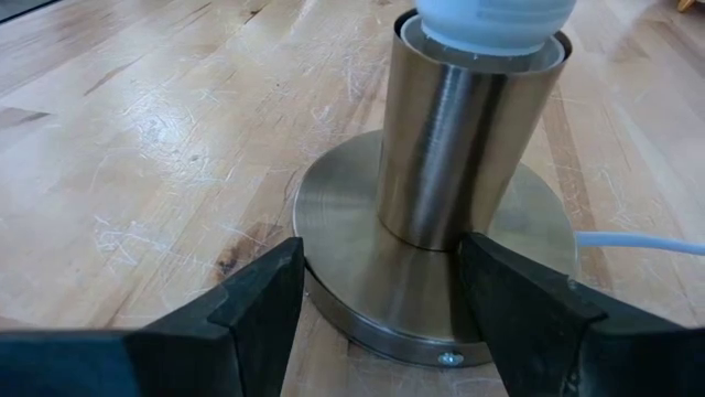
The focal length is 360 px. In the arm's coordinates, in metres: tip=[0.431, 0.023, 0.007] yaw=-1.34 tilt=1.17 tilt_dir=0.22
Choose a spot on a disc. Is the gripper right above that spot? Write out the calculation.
Disc: at (364, 309)
Where the gripper would land: (384, 260)
Gap right in the image: about -0.006 m
Gap up in the image: about -0.018 m
Image right, in the arm's axes = (cos(yaw), sin(yaw)) = (cos(-1.34), sin(-1.34)) = (0.229, -0.973)
Image up, in the arm's axes = (-sin(yaw), cos(yaw)) = (0.973, 0.229)
Move = gap right * image right + gap up * image up = -0.006 * (0.229, -0.973) + (-0.018) * (0.973, 0.229) = (-0.019, 0.002) m
Target = tip + move = (0.431, 0.023) + (-0.019, 0.002) = (0.412, 0.025) m
Length of the move = sqrt((-0.019)^2 + 0.002^2) = 0.019 m
Lined up (within 0.02 m)? 0.019 < 0.02, so yes
